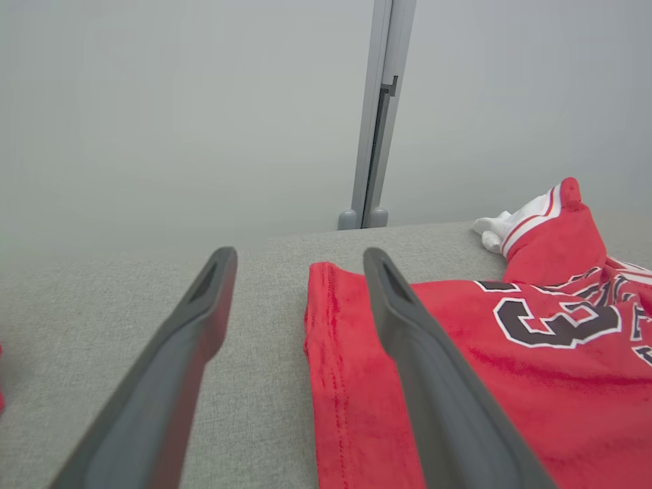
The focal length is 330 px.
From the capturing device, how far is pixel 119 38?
0.45 metres

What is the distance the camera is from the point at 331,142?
614mm

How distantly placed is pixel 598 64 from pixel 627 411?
29.05 inches

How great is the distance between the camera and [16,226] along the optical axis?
21.86 inches

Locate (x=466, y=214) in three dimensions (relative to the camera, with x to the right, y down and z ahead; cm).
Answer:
(32.5, -6.9, 78.1)

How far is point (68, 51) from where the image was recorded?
44.1cm

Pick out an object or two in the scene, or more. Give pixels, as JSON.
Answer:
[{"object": "garment", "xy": [487, 379]}]

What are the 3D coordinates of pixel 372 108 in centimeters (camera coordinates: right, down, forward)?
(8.4, -24.7, 60.1)

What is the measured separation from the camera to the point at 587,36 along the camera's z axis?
1.997 ft

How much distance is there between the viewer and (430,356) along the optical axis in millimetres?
70

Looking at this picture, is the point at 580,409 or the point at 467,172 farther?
the point at 467,172

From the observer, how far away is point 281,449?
18.7 cm

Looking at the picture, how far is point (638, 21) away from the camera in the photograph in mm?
613

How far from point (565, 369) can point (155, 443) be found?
0.24 metres

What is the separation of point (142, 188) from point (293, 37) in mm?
363

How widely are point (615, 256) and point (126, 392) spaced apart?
0.49 meters

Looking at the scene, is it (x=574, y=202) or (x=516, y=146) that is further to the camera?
(x=516, y=146)

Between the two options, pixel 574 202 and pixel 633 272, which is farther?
pixel 574 202
